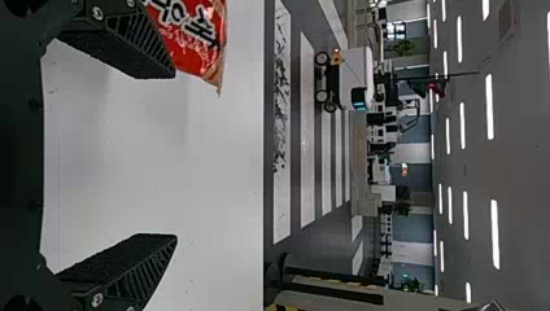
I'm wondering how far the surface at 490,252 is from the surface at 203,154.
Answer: The surface at 490,252 lies at a distance from the surface at 203,154 of about 22.3 ft.
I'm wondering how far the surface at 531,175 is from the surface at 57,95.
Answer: The surface at 531,175 lies at a distance from the surface at 57,95 of about 16.7 ft.
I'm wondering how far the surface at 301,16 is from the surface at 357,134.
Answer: The surface at 301,16 lies at a distance from the surface at 357,134 of about 13.8 ft.
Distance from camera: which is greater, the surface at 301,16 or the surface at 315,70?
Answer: Looking at the surface at 301,16 and the surface at 315,70, the one further back is the surface at 315,70.
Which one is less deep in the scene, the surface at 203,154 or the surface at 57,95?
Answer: Of the surface at 57,95 and the surface at 203,154, the one nearer the lens is the surface at 57,95.
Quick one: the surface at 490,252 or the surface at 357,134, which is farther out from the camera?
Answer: As for the surface at 357,134 and the surface at 490,252, the farther away is the surface at 357,134.
